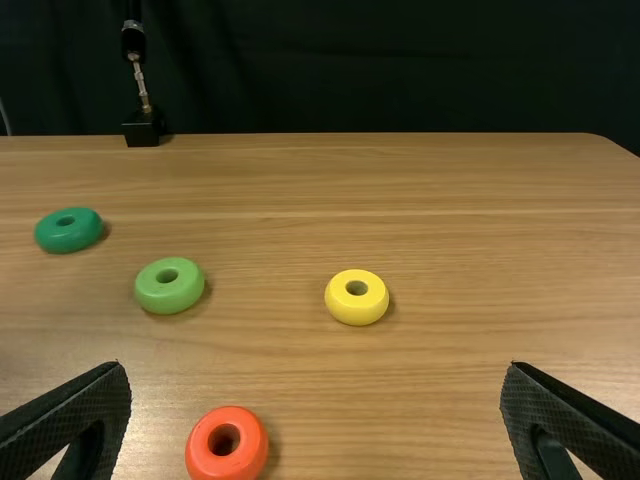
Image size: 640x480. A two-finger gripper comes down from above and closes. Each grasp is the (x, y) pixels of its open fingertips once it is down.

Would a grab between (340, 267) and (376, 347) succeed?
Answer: Yes

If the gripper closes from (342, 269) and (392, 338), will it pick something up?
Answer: Yes

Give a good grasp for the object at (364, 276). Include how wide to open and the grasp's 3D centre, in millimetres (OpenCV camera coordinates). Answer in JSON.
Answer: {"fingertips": [[312, 299], [400, 309]], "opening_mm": 69, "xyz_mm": [33, 49, 304]}

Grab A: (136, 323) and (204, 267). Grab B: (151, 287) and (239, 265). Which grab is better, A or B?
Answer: A

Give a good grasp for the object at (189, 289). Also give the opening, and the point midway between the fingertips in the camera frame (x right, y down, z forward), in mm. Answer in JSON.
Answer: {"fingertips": [[123, 306], [216, 278]], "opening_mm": 74, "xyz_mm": [-115, 41, 315]}

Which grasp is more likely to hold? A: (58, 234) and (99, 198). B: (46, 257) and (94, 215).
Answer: B

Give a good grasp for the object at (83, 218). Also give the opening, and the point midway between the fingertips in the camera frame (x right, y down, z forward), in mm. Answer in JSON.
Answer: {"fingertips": [[25, 250], [114, 220]], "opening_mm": 80, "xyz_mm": [-237, -7, 379]}

